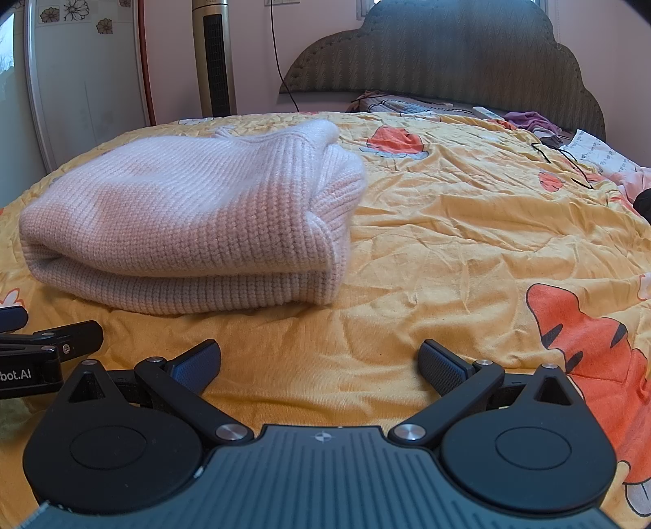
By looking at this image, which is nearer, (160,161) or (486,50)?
(160,161)

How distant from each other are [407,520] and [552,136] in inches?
46.01

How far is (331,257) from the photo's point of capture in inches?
5.01

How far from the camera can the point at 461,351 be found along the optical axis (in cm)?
13.6

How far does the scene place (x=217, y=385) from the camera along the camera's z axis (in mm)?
124

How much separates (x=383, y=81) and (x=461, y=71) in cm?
40.3

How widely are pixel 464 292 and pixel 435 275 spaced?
22mm

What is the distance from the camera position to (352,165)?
196 millimetres

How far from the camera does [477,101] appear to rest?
120.3cm

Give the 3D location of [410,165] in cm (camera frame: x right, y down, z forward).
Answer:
(10.5, -12.7, 33.1)

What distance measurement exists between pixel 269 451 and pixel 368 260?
0.506 ft

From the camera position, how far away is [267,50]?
3.629ft

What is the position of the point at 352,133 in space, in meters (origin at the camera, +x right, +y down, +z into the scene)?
(0.051, -0.229, 0.460)

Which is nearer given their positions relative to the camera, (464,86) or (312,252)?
(312,252)

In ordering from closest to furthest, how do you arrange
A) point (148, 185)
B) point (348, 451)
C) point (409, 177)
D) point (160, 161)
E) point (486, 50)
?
point (348, 451), point (148, 185), point (160, 161), point (409, 177), point (486, 50)

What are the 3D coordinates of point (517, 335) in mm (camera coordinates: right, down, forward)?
(104, 33, 135)

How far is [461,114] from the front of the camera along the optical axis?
90.3 cm

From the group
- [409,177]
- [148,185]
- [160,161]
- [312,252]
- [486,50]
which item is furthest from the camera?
[486,50]

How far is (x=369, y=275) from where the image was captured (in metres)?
0.182

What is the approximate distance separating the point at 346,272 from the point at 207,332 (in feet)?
0.290

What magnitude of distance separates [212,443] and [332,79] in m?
1.467

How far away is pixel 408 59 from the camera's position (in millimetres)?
1104

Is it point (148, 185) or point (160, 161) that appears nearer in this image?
point (148, 185)
